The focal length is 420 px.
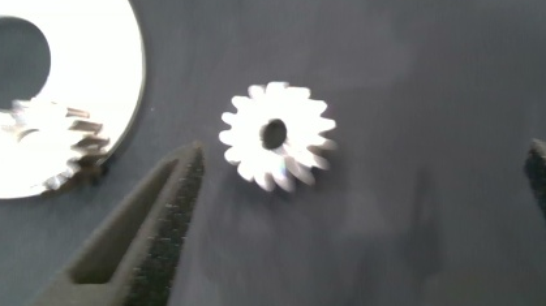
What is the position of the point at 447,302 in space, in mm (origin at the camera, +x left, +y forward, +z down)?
(-95, 216, 82)

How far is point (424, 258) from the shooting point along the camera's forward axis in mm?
217

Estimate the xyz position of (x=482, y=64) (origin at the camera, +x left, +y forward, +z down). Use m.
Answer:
(-0.111, 0.215, -0.047)

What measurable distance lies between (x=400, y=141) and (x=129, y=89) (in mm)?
141

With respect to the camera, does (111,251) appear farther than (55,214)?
No

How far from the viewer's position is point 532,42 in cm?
21.2

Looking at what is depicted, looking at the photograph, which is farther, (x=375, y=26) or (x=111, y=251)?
(x=375, y=26)

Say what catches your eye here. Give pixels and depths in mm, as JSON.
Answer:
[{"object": "larger gear", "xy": [278, 134], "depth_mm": 205}]

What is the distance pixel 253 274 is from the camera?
0.739 ft

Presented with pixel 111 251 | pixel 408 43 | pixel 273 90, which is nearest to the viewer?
pixel 111 251

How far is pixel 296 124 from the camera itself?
196 mm

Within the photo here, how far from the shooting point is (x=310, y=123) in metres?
0.20

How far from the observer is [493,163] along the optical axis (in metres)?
0.21

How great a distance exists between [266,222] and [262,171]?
39mm

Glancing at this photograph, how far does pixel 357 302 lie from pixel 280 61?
13.4cm

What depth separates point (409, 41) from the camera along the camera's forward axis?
0.22 meters

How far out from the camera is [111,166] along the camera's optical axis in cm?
23.1

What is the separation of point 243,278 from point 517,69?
184 mm
